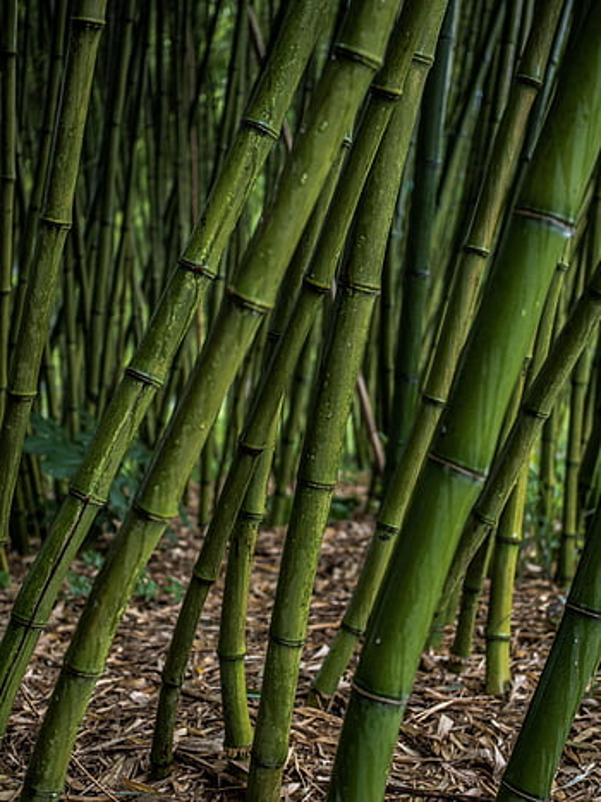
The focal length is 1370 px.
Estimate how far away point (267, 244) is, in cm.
136.0
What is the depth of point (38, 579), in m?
1.653
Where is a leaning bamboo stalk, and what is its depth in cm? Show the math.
Location: (330, 423)
Endpoints: (254, 794), (419, 4)
Span in pixels = sqrt((419 - 254)^2 + (794 - 4)^2) = 807 px
Actual span: about 96.6 cm
Distance from the camera = focal length * actual span / span in pixels = 1370 * 96.6 / 807 = 164.0 cm
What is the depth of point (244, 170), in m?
1.450
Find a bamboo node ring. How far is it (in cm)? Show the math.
Location: (546, 220)
Endpoints: (514, 210), (574, 229)
Span in pixels = sqrt((574 - 514)^2 + (229 - 210)^2) = 63 px
Actual span: about 5.9 cm
Distance from the camera = focal length * actual span / span in pixels = 1370 * 5.9 / 63 = 128.3 cm
